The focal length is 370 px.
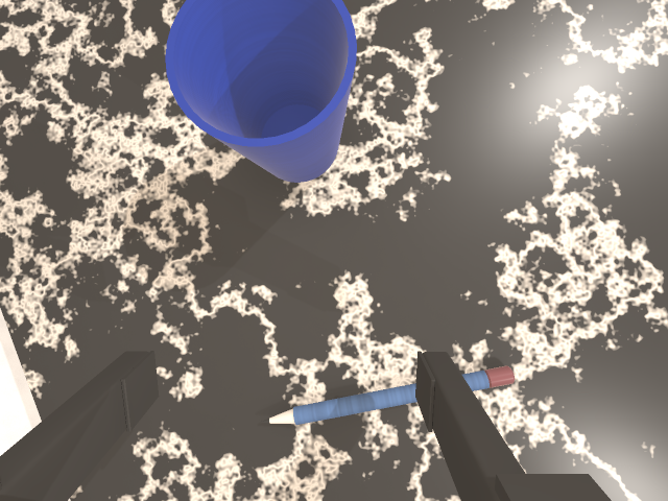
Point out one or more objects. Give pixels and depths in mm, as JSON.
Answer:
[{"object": "pen", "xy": [382, 399], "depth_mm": 196}, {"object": "cup", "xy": [266, 78], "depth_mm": 189}]

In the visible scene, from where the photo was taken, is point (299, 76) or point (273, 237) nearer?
point (299, 76)

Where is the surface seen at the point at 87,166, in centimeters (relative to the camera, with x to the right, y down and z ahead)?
(-15.0, -5.1, 22.5)

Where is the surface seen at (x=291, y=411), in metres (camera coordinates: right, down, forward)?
(-0.023, 0.087, 0.200)

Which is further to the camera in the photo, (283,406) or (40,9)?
(40,9)

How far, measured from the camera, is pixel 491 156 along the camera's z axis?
211 mm

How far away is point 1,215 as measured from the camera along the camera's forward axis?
0.226 m

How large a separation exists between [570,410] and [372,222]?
0.146 m

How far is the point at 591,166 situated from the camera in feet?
0.680

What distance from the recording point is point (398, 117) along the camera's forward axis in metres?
0.216

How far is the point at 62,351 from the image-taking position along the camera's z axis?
0.217 metres

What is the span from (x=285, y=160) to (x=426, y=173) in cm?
9.4

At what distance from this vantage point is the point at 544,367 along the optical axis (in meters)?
0.201

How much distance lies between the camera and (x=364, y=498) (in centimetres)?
20.1

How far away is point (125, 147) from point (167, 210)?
0.156 feet

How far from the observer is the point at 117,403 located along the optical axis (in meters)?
0.130

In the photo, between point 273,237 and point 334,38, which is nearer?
point 334,38

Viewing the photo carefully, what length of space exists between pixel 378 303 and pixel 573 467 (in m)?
0.133
